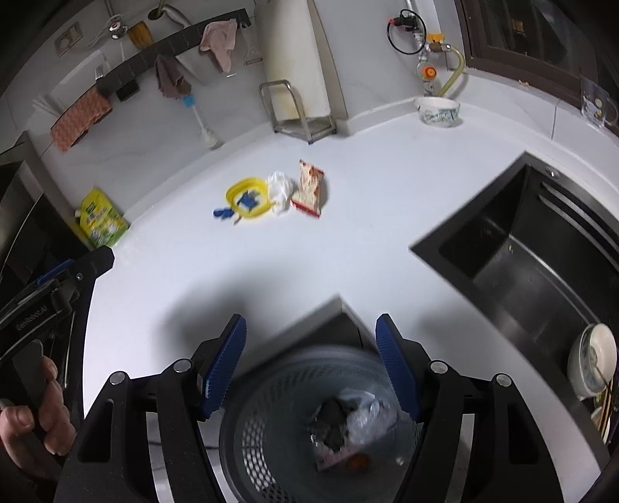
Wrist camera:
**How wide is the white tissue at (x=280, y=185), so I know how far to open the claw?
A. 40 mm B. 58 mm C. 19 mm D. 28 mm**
A. 40 mm

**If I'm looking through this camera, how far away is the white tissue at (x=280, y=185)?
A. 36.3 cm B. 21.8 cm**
A. 36.3 cm

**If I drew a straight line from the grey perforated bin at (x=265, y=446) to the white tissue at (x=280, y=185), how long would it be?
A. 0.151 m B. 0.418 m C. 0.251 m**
B. 0.418 m

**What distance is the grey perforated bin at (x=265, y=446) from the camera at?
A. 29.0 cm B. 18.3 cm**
A. 29.0 cm

